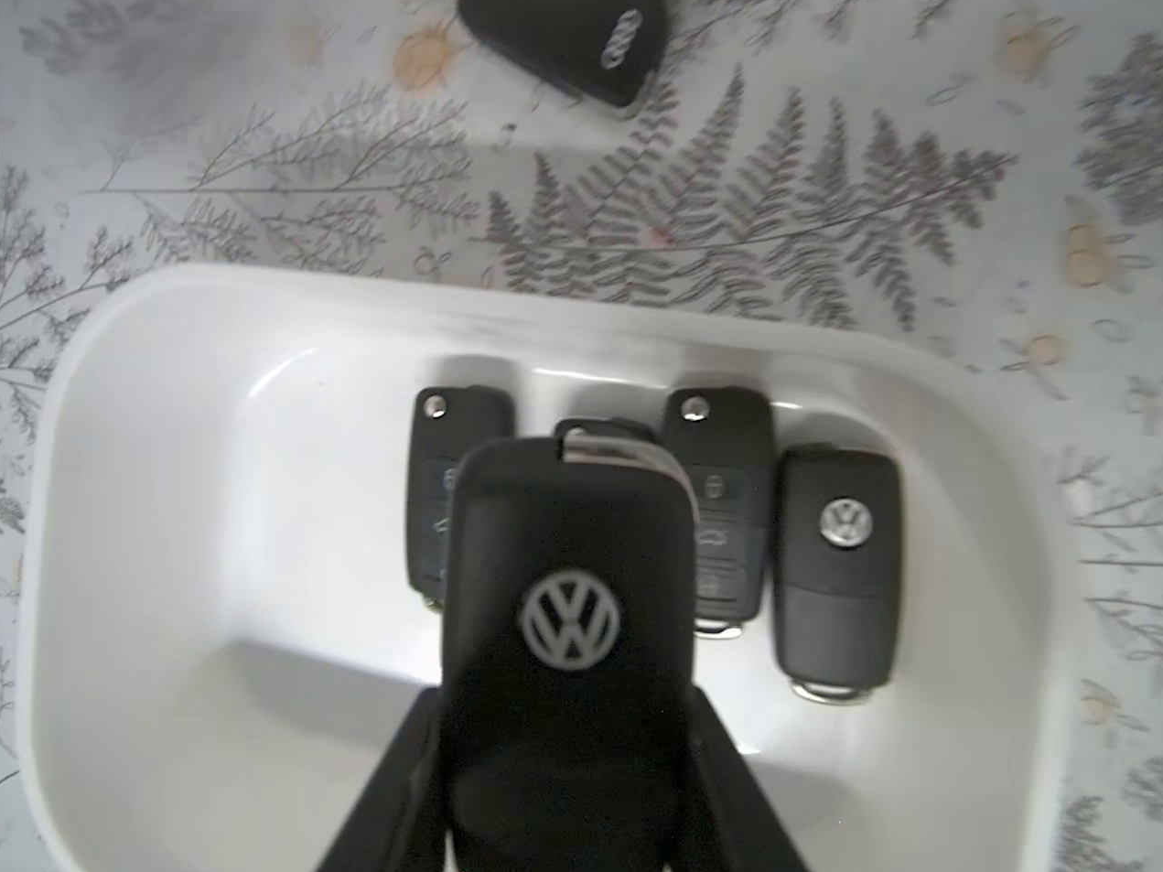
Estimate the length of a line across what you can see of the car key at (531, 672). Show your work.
Real span ≈ 3.3 cm
Opposite edges: (441, 671), (689, 676)
Span in the image = √((689 − 441)² + (676 − 671)²) = 248 px
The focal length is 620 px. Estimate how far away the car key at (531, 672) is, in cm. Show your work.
Distance from the camera = focal length × real span / span in the image = 620 × 3.3 / 248 = 8.2 cm
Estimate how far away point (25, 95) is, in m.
0.242
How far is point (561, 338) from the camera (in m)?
0.197
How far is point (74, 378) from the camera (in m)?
0.162
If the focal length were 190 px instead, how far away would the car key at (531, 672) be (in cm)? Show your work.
Distance from the camera = focal length × real span / span in the image = 190 × 3.3 / 248 = 2.5 cm
